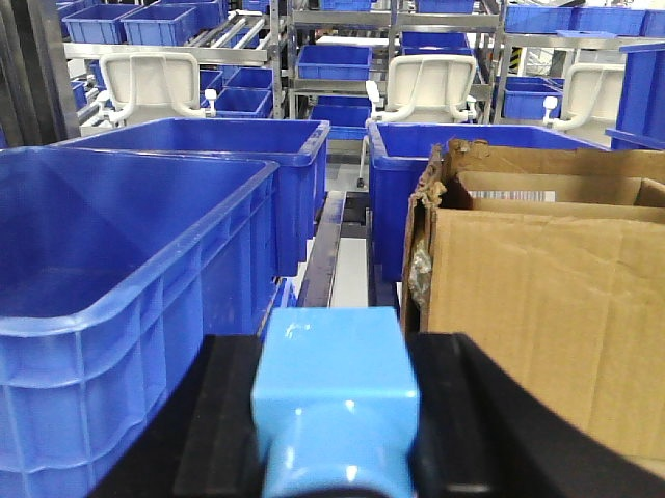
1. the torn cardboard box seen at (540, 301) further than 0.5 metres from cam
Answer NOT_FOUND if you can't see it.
No.
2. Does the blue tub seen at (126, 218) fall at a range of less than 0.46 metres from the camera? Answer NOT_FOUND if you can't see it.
No.
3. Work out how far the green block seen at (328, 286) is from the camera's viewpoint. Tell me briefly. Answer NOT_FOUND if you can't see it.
NOT_FOUND
